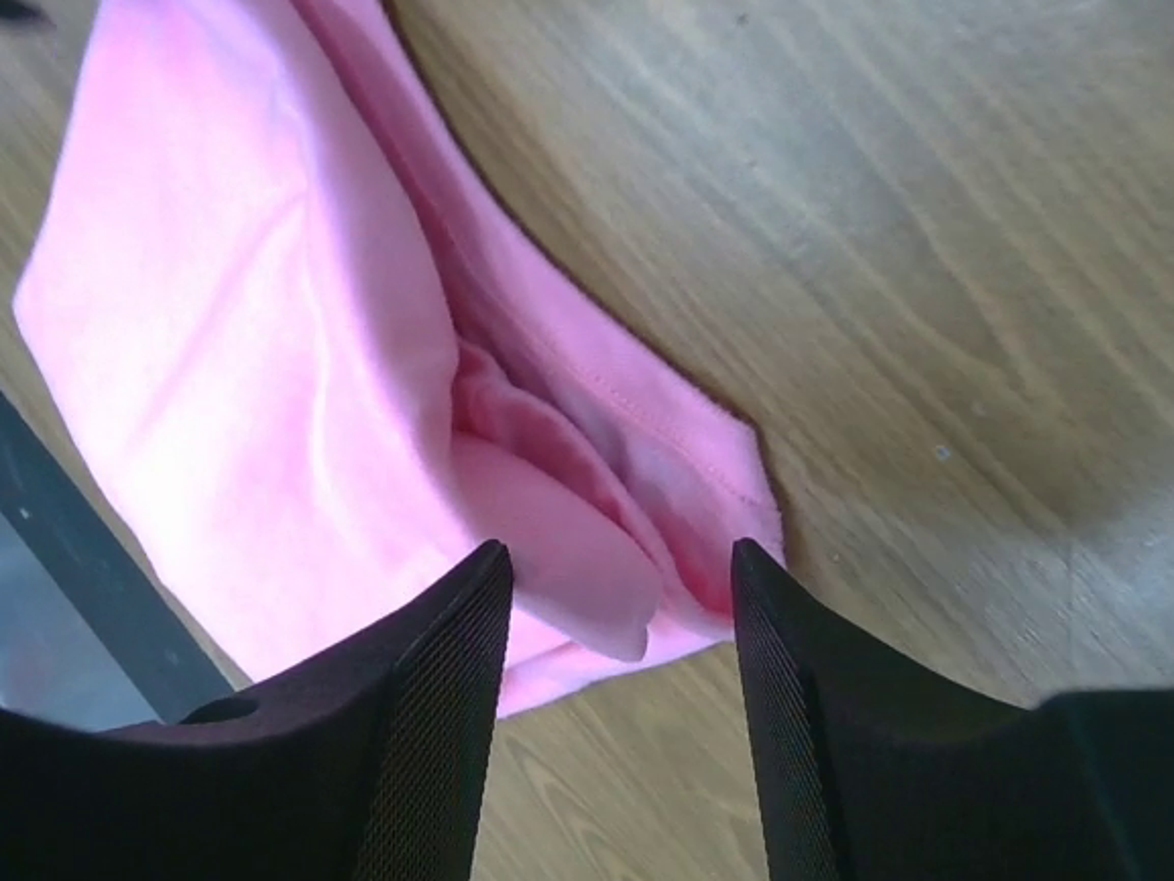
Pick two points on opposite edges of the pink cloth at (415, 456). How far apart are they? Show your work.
Physical size ≈ 20.8 cm
Edge pixels: (86, 65), (601, 677)
Apparent size = sqrt((601 - 86)^2 + (677 - 65)^2) = 800 px
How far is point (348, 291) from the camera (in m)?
0.162
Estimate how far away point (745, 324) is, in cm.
15.7
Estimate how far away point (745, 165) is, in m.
0.144
